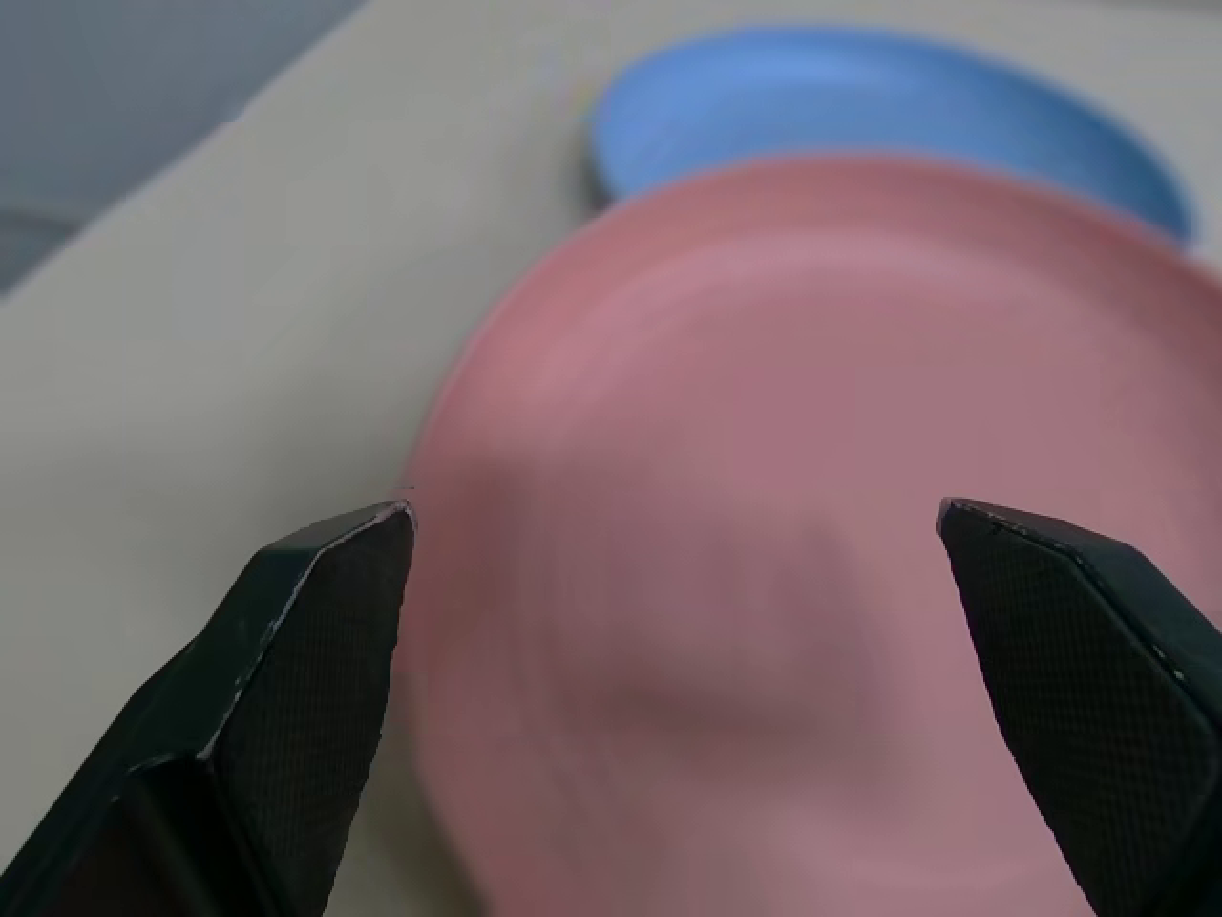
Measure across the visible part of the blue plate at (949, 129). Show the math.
Actual span ≈ 18.6 cm
Edges: (600, 102), (1146, 145)
Span in the image = √((1146 - 600)² + (145 - 102)²) = 548 px
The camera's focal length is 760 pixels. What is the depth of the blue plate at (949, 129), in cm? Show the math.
Distance = focal length × actual span / span in the image = 760 × 18.6 / 548 = 25.8 cm
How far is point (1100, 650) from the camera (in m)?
0.069
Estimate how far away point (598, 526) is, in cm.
15.6
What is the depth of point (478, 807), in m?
0.113
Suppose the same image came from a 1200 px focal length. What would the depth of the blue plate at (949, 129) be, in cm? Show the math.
Distance = focal length × actual span / span in the image = 1200 × 18.6 / 548 = 40.7 cm
